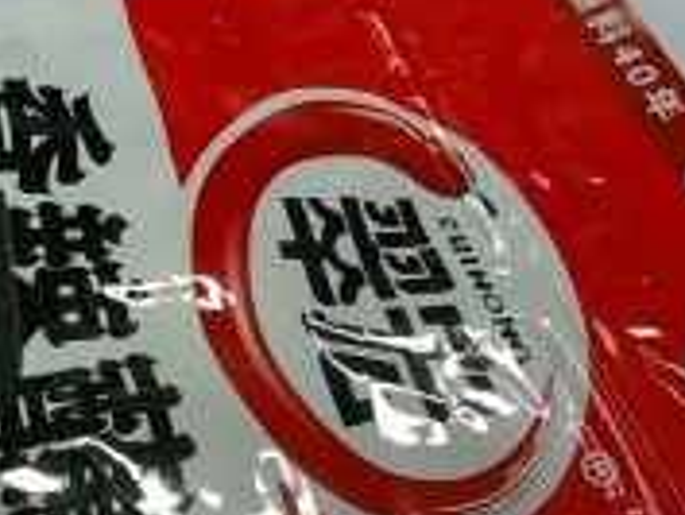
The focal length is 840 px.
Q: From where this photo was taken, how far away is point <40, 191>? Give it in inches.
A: It's roughly 5.4 in from the lens.
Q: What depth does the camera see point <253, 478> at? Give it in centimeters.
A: About 12.4 cm.
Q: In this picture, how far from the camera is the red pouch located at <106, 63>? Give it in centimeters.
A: 15.7 cm or so.
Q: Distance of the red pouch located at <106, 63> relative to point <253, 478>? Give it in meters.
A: The distance is about 0.083 m.
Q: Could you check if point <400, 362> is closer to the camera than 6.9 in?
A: Yes
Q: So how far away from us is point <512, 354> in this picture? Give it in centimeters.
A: Looks like 14.1 cm.
